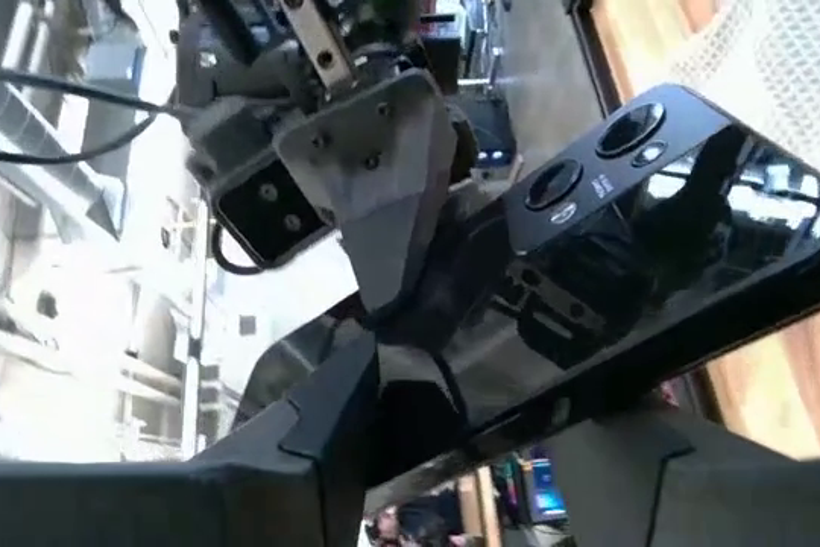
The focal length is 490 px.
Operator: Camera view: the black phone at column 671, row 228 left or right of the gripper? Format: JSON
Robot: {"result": "right"}
